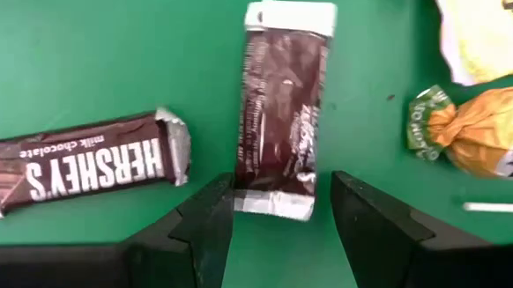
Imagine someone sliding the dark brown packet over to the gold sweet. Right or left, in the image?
Right.

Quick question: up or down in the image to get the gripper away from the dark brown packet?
Down.

